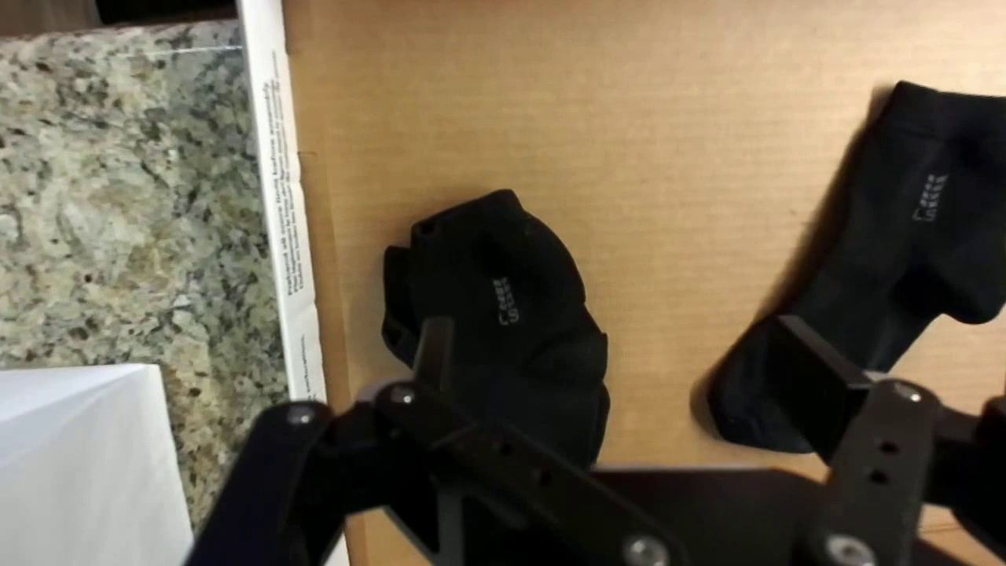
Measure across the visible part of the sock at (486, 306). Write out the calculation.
True size ≈ 14.2 cm
Edges: (412, 231), (604, 426)
Size in the image = √((604 − 412)² + (426 − 231)²) = 274 px
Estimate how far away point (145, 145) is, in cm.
27.7
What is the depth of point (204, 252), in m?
0.289
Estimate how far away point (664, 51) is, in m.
0.281
